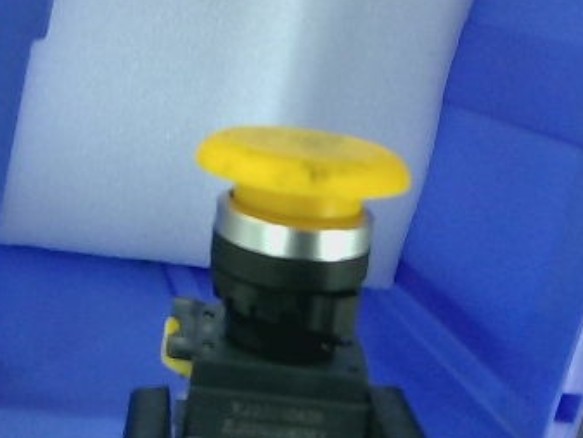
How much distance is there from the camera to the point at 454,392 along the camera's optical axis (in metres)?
0.306

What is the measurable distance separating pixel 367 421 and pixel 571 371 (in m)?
0.141

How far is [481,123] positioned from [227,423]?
0.210 metres

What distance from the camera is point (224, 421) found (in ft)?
0.480

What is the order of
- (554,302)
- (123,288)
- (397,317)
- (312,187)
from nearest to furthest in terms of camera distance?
(312,187), (554,302), (123,288), (397,317)

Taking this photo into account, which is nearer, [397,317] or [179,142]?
[179,142]

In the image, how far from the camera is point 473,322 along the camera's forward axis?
0.317m

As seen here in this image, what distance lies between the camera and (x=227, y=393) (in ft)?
0.480

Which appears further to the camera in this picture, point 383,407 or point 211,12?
point 211,12

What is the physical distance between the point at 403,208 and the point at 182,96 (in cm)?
11.1

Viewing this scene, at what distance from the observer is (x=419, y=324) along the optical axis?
0.345m

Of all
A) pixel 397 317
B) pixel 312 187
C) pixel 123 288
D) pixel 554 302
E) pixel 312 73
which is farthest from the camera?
pixel 397 317

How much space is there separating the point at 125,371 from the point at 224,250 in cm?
11.6

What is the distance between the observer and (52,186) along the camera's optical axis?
30.6 centimetres

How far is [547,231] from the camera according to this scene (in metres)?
0.285

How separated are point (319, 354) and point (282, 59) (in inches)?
7.47

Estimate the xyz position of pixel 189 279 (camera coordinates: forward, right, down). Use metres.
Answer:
(0.323, -0.041, 0.024)

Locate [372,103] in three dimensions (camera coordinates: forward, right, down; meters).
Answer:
(0.338, 0.034, -0.048)

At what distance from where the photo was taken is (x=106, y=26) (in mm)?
294

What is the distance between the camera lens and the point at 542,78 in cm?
29.4

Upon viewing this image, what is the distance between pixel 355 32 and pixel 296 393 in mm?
210

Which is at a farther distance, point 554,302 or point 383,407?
point 554,302

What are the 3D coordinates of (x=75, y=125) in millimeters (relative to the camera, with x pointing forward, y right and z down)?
(302, -83, -36)
